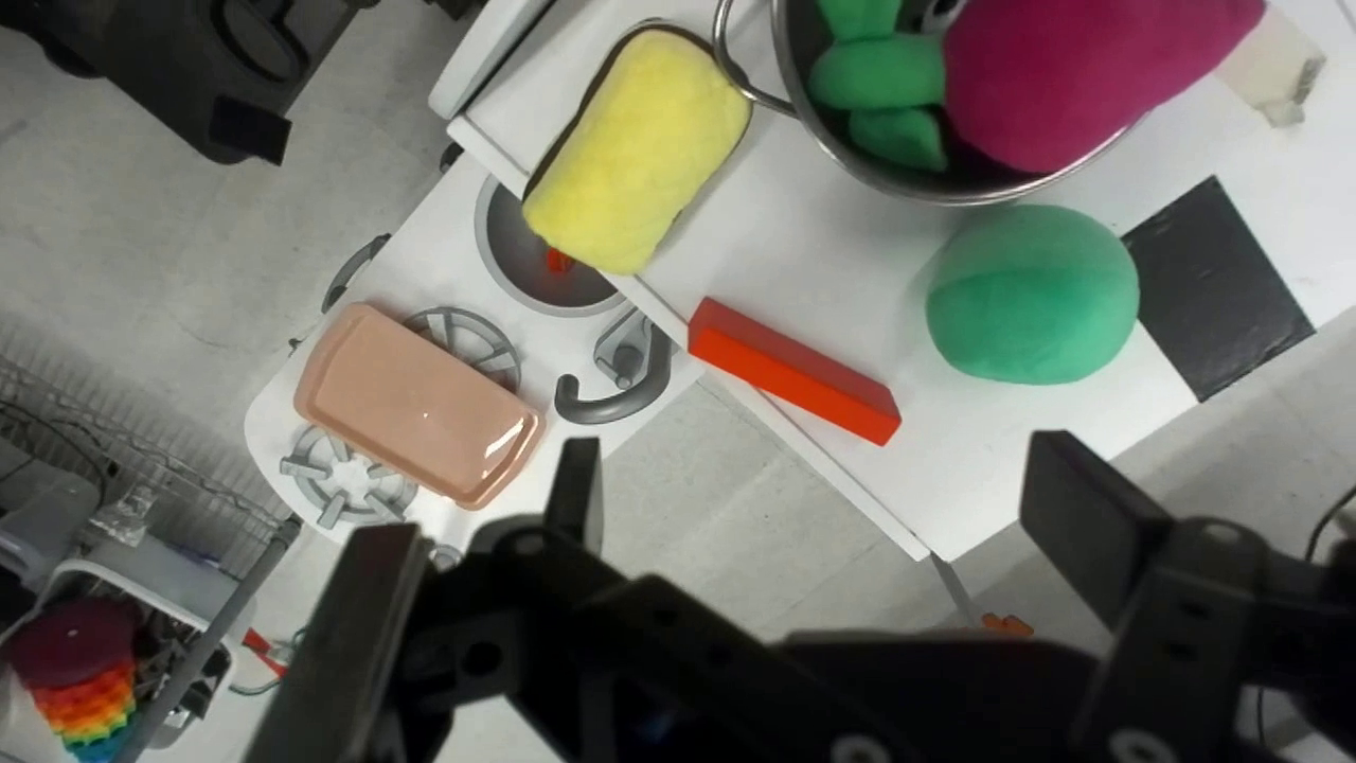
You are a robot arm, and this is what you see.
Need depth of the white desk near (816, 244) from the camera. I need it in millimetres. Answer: 307 mm
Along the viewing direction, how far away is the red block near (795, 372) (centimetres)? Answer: 30.1 cm
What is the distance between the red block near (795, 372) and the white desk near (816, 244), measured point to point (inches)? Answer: 2.0 in
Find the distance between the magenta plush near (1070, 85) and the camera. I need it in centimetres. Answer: 20.5 cm
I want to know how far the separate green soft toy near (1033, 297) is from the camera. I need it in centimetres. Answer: 25.5 cm
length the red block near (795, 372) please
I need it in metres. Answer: 0.094 m
